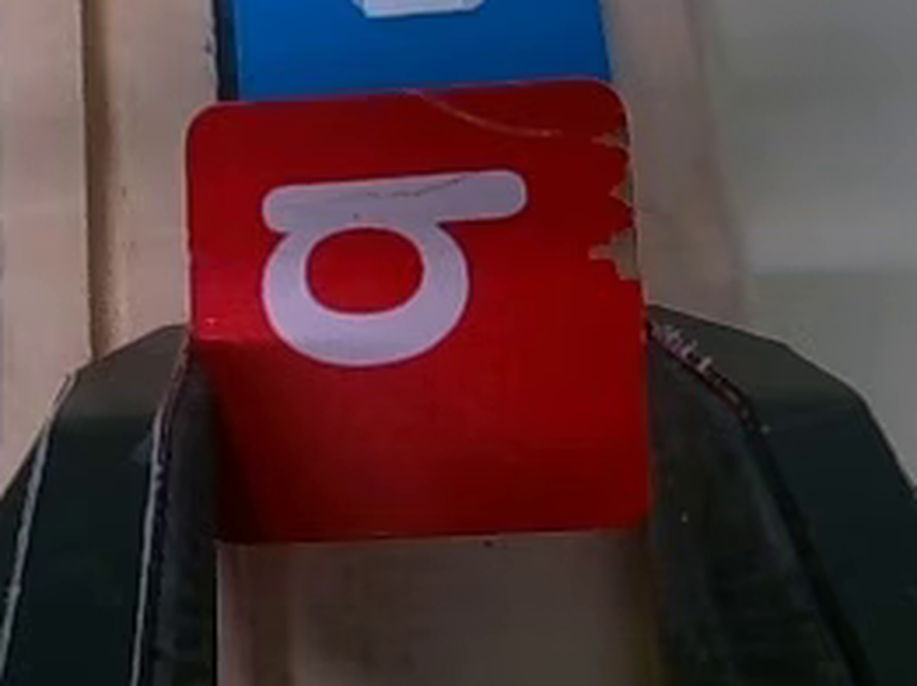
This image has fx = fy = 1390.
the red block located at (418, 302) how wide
Roughly 0.031 m.
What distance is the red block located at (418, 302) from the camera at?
The depth is 0.097 m.
